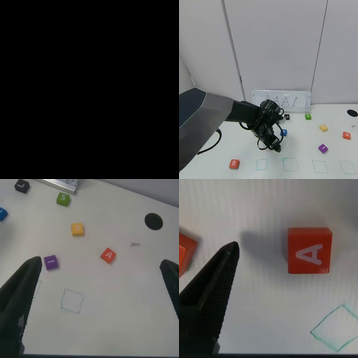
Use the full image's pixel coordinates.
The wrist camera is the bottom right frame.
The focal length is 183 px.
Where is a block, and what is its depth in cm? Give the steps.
Position in the image: (309, 251)
Endpoints: (309, 227), (309, 273)
Size in pixels = 273 - 227 = 46 px
Real size: about 3.2 cm
Distance = focal length * real size / size in pixels = 183 * 3.2 / 46 = 12.7 cm
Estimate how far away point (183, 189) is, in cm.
12.0
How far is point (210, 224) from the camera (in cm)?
13.0
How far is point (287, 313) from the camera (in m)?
0.162
